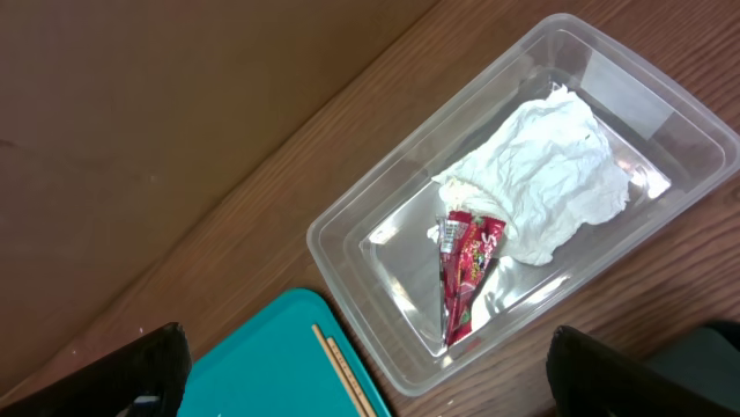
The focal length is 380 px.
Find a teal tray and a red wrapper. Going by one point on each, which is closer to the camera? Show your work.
Teal tray: at (266, 375), depth ~ 48.2 cm
Red wrapper: at (471, 232), depth ~ 36.5 cm
Comparison: 36.5 < 48.2
Answer: red wrapper
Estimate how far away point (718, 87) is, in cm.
35.3
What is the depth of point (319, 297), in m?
0.466
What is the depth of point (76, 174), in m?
0.404
